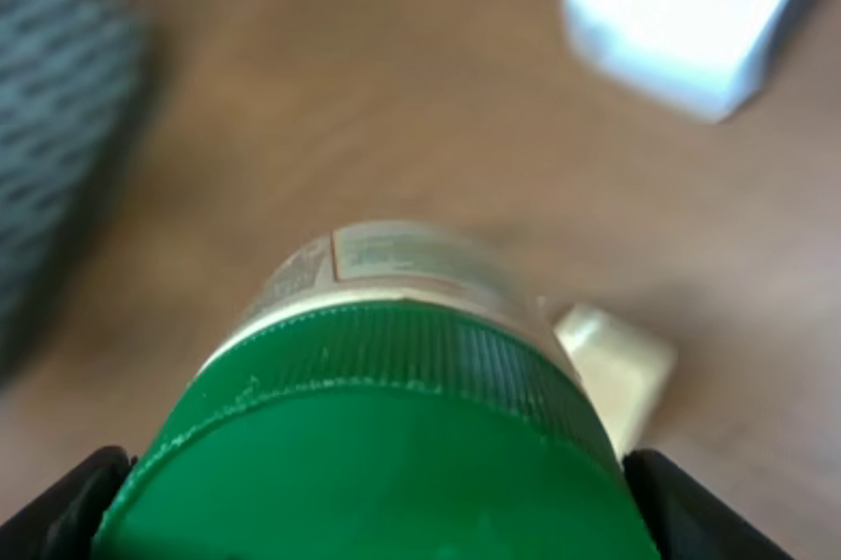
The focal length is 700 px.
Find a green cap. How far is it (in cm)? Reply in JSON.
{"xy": [376, 481], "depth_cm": 7.2}
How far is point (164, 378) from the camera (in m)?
0.480
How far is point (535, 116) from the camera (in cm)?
38.3
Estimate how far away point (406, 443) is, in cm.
7.2
